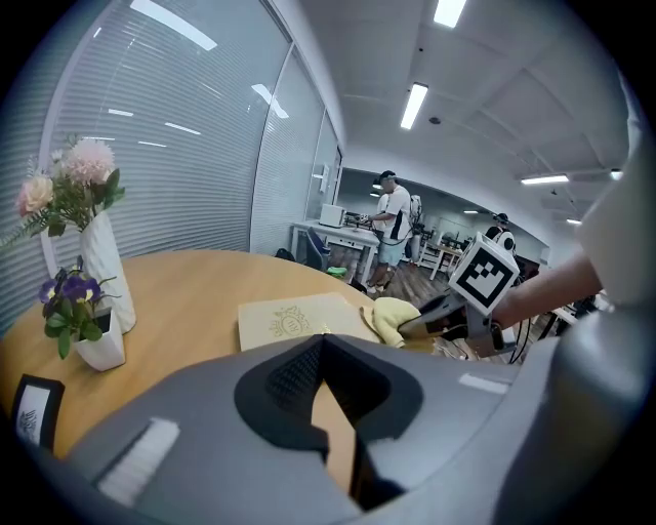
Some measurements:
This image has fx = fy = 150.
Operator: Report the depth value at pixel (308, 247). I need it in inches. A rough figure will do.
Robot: about 40 in
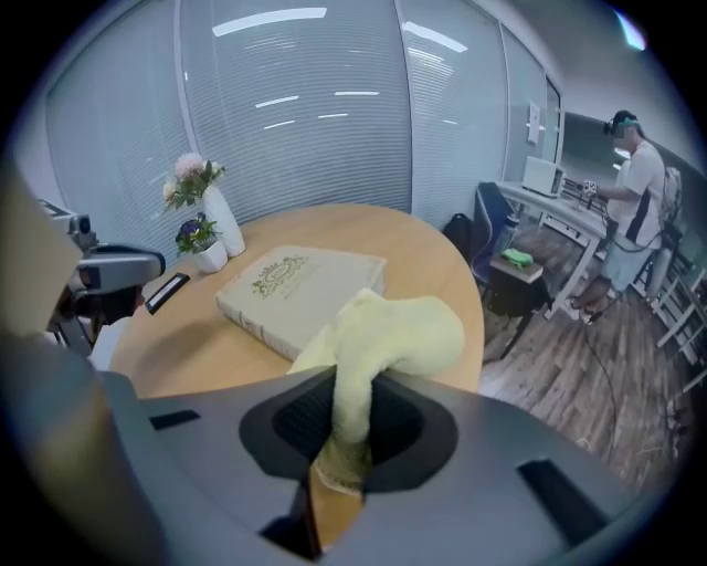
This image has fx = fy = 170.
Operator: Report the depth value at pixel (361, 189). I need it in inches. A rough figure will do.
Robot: about 34 in
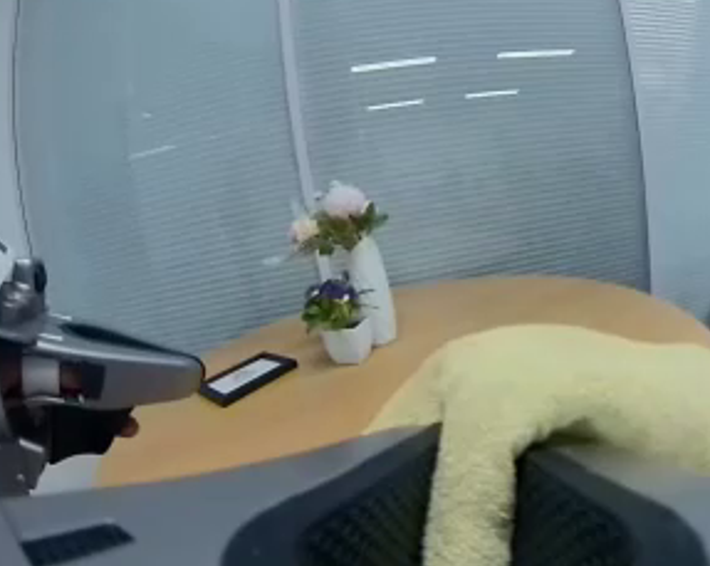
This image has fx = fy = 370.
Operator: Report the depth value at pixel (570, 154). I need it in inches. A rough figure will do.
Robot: about 39 in
